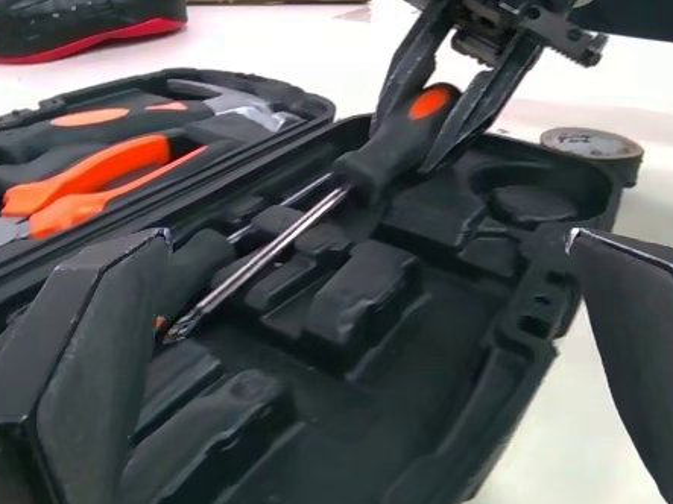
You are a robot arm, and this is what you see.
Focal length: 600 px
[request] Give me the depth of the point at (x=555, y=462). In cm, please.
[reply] 16.1 cm.
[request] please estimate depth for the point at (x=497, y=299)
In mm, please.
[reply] 215 mm.
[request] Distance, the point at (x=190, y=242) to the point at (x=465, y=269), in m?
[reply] 0.101 m.
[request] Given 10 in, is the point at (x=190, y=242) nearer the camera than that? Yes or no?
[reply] Yes.
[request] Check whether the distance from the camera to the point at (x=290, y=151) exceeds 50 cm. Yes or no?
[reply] No.
